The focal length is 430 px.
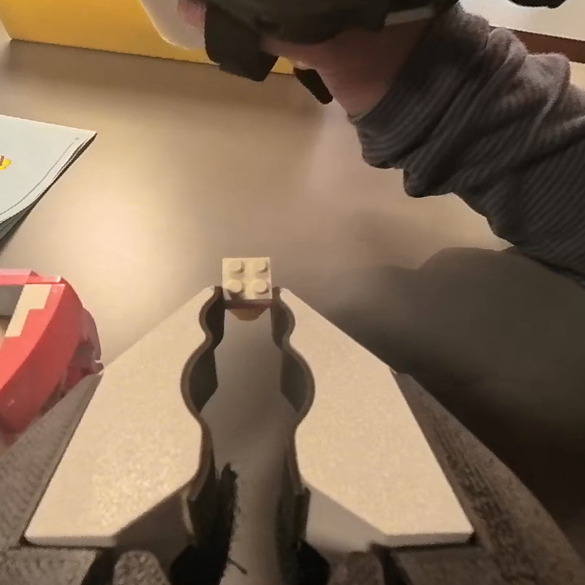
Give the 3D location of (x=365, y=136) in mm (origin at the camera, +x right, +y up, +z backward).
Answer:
(33, 74, -223)

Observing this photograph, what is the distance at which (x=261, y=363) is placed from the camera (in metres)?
0.194

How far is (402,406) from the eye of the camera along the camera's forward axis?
0.088m

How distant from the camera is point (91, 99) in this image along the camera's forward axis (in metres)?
0.334

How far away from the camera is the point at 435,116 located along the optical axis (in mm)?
204

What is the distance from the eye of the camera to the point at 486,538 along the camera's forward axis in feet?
0.208

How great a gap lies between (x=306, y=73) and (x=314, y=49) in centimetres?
6.2

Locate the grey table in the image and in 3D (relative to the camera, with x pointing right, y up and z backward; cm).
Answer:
(240, 167), at (-3.7, 8.0, -29.4)

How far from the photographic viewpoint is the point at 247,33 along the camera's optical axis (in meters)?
0.161

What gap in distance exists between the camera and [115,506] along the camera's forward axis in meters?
0.062

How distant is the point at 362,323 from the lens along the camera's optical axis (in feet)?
0.711

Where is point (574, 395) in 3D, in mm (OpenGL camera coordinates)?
(125, -49, -202)
